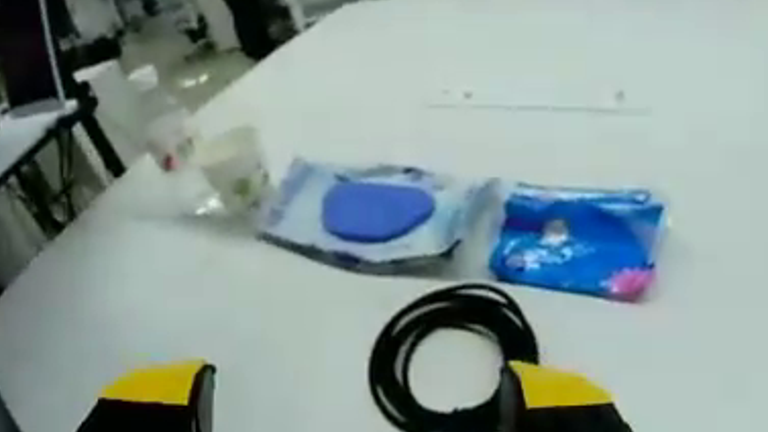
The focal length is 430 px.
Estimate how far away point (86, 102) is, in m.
0.686
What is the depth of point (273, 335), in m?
0.320
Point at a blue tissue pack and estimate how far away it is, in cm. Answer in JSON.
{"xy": [581, 241], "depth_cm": 29.5}
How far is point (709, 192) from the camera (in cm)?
28.7
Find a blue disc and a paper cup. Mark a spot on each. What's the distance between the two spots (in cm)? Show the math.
Blue disc: pixel (359, 210), depth ≈ 39.9 cm
Paper cup: pixel (229, 159), depth ≈ 41.0 cm
Difference in the image plane ≈ 13.4 cm
Depth difference = 41.0 - 39.9 = 1.1 cm
Distance = sqrt(difference in the image plane^2 + depth difference^2) = sqrt(13.4^2 + 1.1^2) = 13.4 cm
